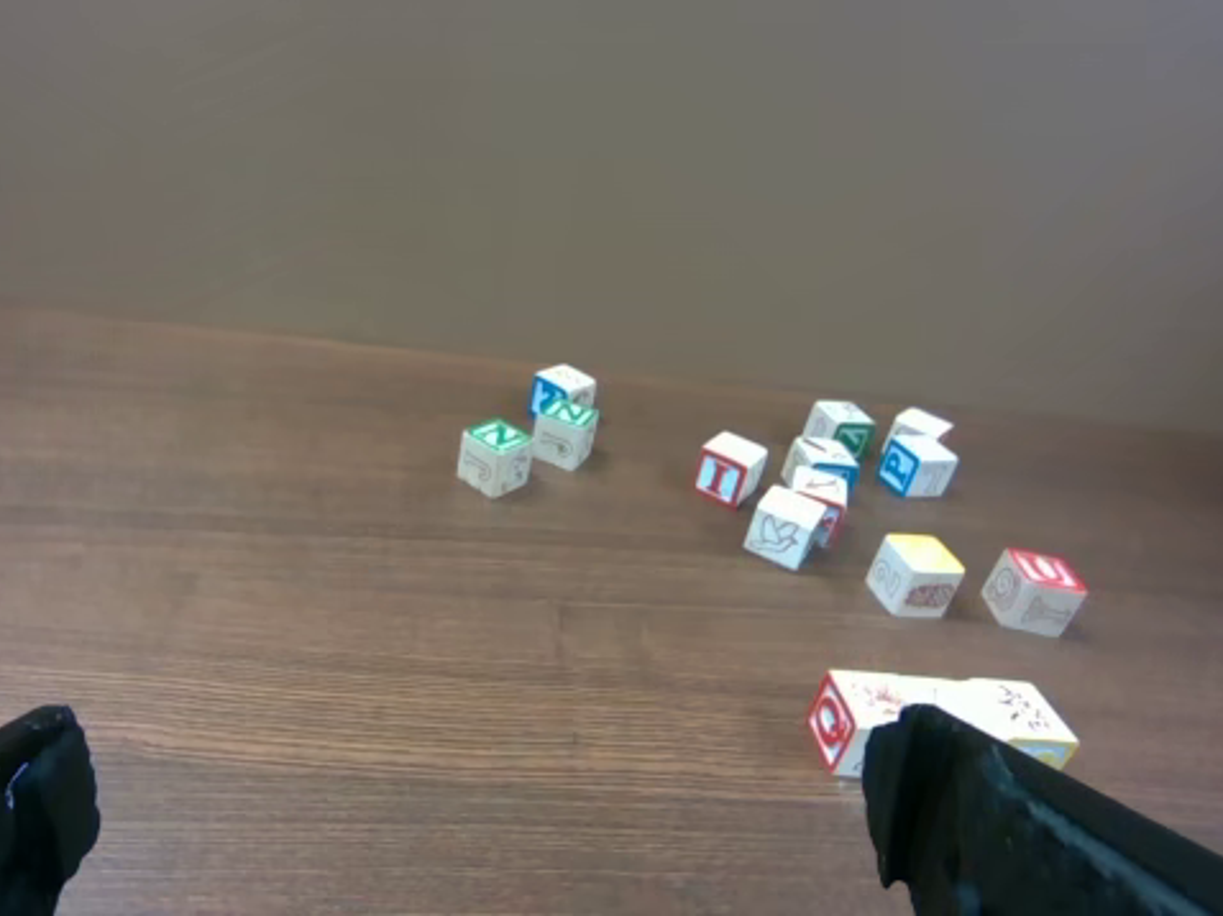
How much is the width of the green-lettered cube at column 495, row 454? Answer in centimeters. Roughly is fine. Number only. 4
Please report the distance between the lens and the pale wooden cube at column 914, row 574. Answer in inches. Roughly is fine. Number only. 16
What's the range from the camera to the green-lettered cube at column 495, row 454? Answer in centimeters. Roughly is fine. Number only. 45
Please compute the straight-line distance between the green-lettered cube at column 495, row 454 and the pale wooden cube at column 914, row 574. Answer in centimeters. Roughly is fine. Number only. 22
